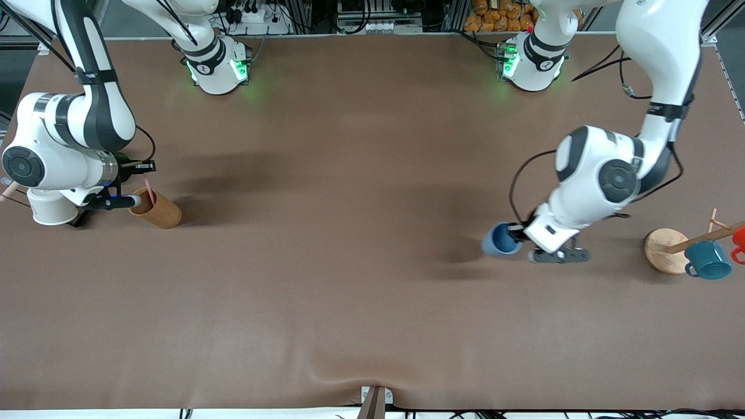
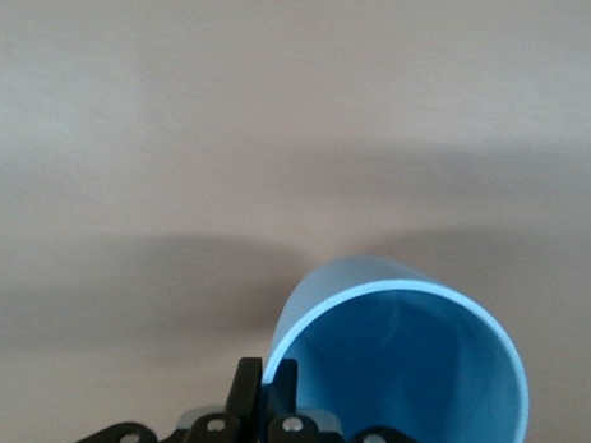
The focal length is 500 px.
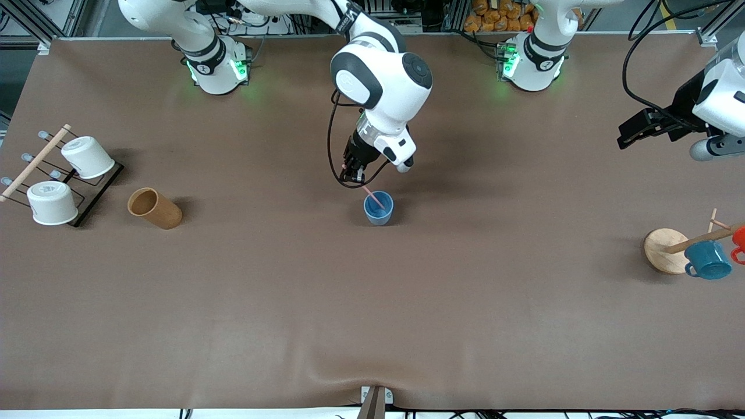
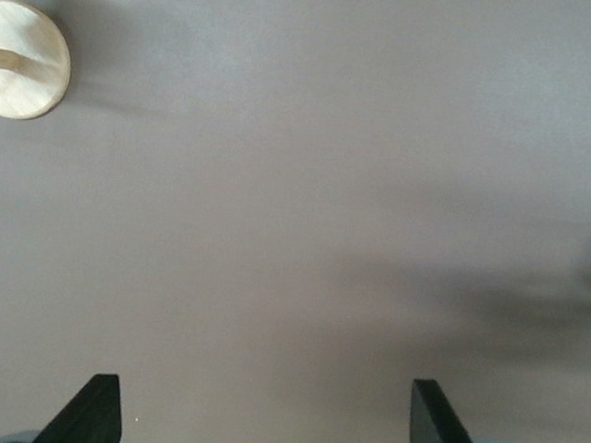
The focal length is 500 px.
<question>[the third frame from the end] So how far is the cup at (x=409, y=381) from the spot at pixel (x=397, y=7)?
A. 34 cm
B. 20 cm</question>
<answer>B. 20 cm</answer>
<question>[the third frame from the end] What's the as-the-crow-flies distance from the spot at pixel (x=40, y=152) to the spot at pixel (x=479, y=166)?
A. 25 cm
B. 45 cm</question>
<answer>A. 25 cm</answer>
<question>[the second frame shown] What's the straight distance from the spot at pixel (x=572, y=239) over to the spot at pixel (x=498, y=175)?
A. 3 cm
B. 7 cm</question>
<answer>B. 7 cm</answer>
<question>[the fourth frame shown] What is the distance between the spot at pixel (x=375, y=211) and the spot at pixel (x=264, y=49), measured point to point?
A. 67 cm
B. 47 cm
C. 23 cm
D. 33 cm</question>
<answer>C. 23 cm</answer>
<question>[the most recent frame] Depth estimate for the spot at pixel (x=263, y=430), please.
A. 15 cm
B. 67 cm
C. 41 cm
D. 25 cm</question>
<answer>B. 67 cm</answer>
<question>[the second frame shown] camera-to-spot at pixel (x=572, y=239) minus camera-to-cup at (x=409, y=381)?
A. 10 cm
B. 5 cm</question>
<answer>A. 10 cm</answer>
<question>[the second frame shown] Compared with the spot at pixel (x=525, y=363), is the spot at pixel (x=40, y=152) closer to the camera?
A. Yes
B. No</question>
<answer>A. Yes</answer>
